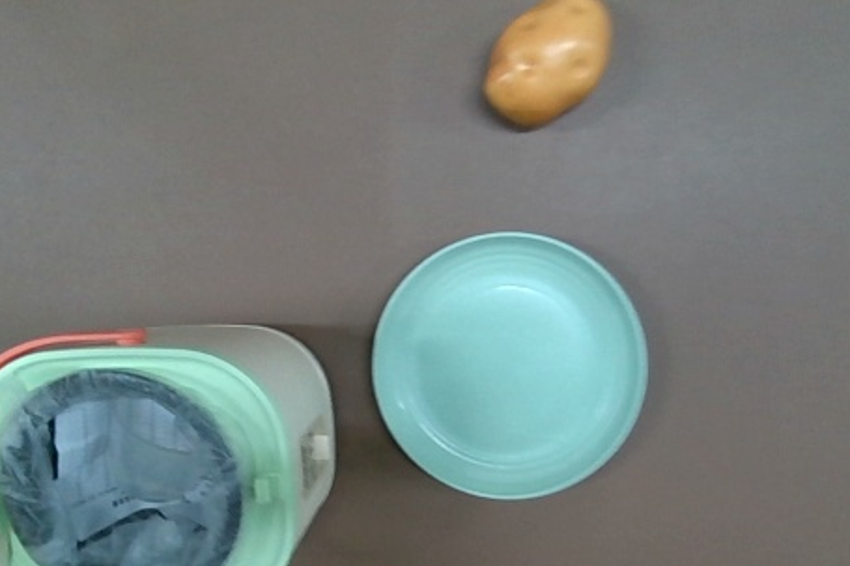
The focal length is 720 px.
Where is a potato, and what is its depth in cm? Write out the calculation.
Position in the image: (550, 56)
Edges: (489, 102), (609, 16)
Apparent span = sqrt((609 - 489)^2 + (102 - 16)^2) = 148 px
Physical span: about 9.3 cm
Depth = focal length * physical span / apparent span = 720 * 9.3 / 148 = 45.2 cm
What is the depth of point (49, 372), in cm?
39.2
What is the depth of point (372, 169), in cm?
52.6
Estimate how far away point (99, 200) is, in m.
0.542
